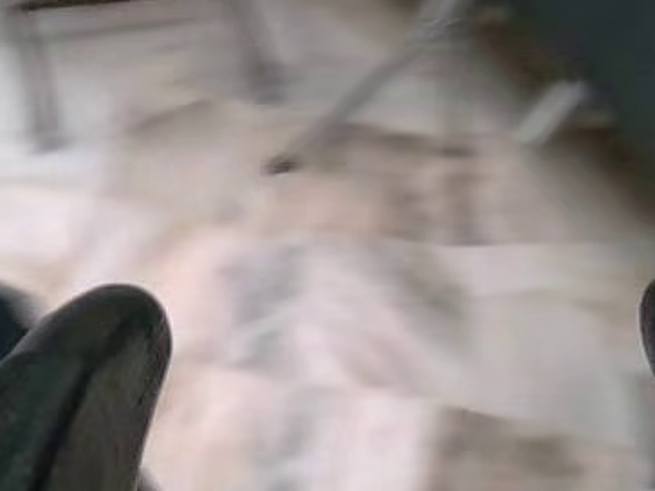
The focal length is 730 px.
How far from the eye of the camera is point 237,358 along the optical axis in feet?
3.324

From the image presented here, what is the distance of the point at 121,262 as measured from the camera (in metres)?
1.030

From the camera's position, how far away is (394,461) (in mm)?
1008

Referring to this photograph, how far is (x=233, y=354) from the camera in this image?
1014mm

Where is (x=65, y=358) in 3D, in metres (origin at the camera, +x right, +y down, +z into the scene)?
(-0.026, 0.011, 0.072)

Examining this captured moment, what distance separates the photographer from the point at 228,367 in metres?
1.001

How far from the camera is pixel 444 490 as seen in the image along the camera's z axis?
3.310ft

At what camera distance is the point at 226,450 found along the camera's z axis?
93.5 centimetres

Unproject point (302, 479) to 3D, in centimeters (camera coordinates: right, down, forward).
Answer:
(-3.4, 31.0, 94.8)

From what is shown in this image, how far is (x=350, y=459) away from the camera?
987 mm

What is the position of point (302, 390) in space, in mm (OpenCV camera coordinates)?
(-36, 206, 1020)

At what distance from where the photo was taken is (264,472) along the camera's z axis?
936 mm
